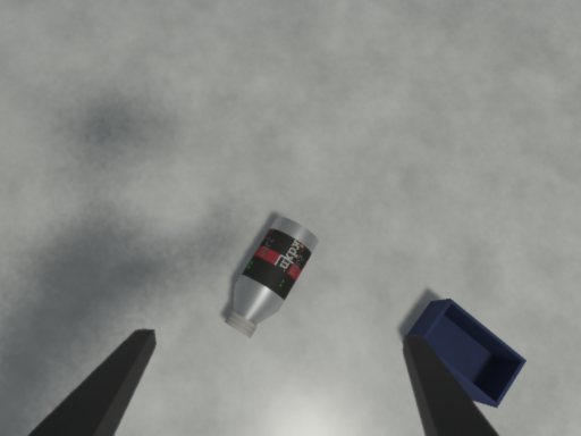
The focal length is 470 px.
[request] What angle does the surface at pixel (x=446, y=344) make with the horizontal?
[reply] about 0°
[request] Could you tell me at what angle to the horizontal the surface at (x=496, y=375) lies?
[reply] about 90°
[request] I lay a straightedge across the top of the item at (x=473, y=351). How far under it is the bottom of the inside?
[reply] about 1.8 in
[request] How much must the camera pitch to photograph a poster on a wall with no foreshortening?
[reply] about 75°
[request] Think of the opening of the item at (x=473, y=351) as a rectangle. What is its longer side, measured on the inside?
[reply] about 3.4 in
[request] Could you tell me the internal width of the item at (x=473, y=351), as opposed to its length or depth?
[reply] about 1.9 in
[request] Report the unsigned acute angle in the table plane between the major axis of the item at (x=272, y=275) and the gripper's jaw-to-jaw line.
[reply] about 61°
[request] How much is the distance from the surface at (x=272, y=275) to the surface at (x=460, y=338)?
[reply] about 8.6 in
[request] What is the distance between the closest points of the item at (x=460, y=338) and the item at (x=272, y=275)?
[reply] about 5.1 in
